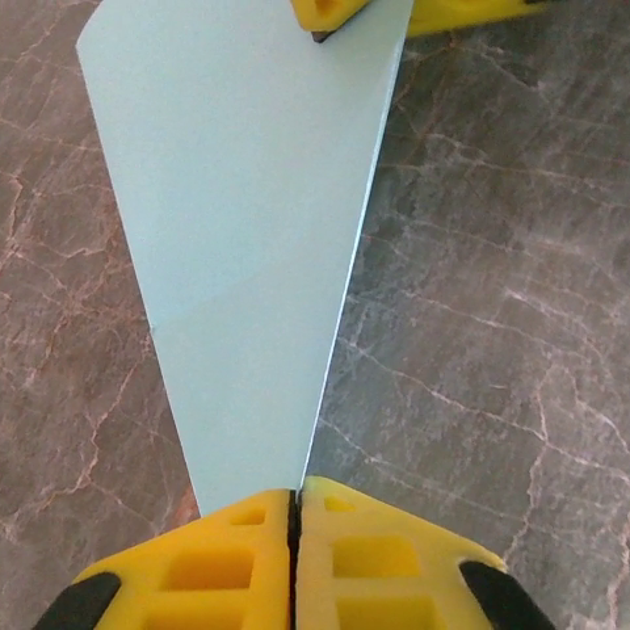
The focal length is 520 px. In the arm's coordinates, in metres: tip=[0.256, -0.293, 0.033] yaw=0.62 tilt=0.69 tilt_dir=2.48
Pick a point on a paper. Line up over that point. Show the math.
Paper: pixel (240, 127)
Where the gripper would land: (327, 491)
Gap right in the image ≈ -0.019 m
Gap up in the image ≈ 0.090 m
Image right, in the arm's axes = (cos(yaw), sin(yaw)) = (cos(0.62), sin(0.62)) = (0.814, 0.581)
Image up, in the arm's axes = (-sin(yaw), cos(yaw)) = (-0.581, 0.814)
Move = gap right × image right + gap up × image up = -0.019 × (0.814, 0.581) + 0.090 × (-0.581, 0.814) = (-0.068, 0.062) m
Goal = tip + move = (0.256, -0.293) + (-0.068, 0.062) = (0.188, -0.231) m
Distance to move = √((-0.068)² + 0.062²) = 0.092 m
Already lined up (within 0.02 m)? 0.092 ≥ 0.02, so no
